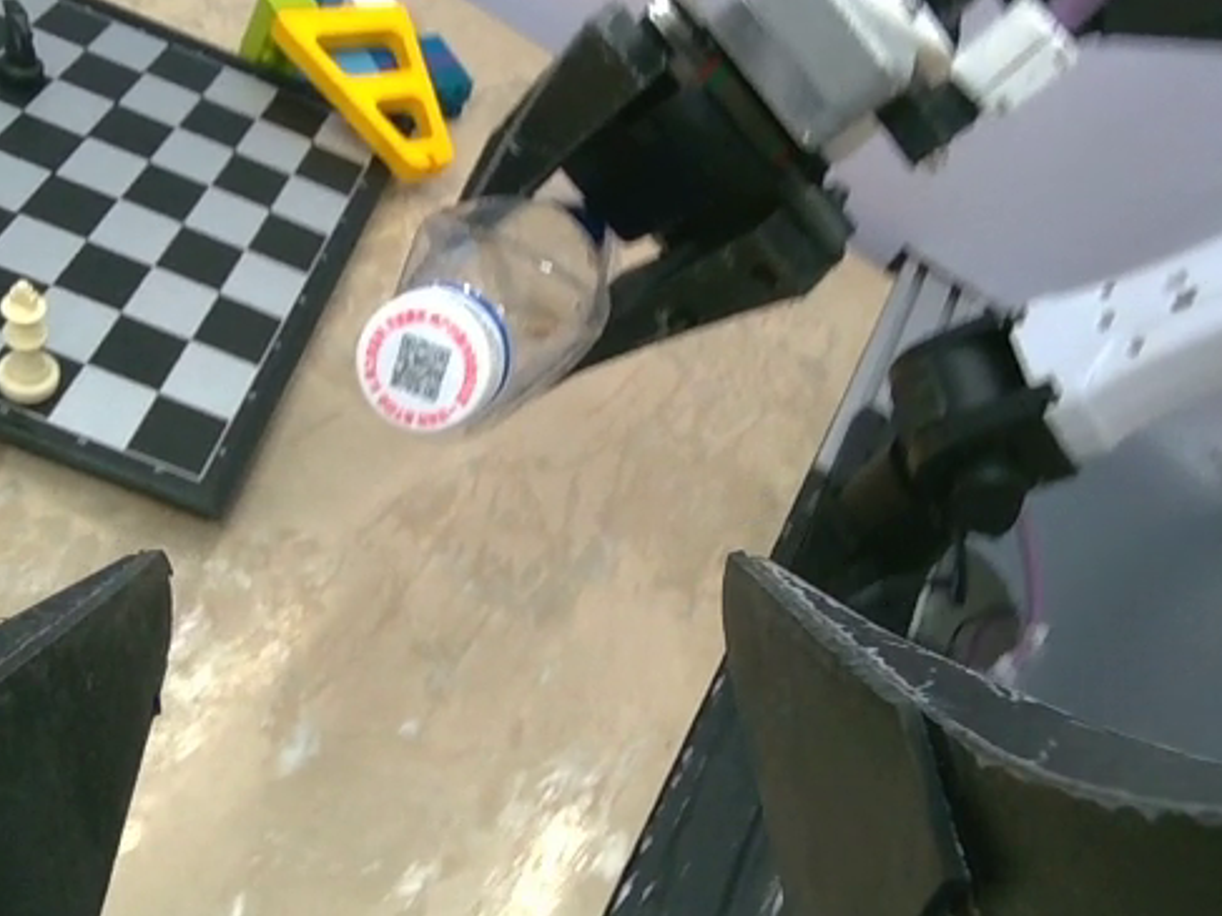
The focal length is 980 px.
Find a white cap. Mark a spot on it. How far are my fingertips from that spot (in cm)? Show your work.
Where the fingertips would meet: pixel (443, 573), depth ≈ 14.8 cm
White cap: pixel (435, 347), depth ≈ 19.7 cm
Forward = object depth − fingertip depth = 19.7 − 14.8 = 4.9 cm
Right of the fingertips ≈ -0.4 cm
Down from the fingertips ≈ -3.7 cm
Distance = √(forward² + right² + down²) = √(4.9² + (-0.4)² + (-3.7)²) = 6.2 cm
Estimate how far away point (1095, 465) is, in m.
0.679
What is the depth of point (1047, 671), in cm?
54.9
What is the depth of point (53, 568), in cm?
41.0
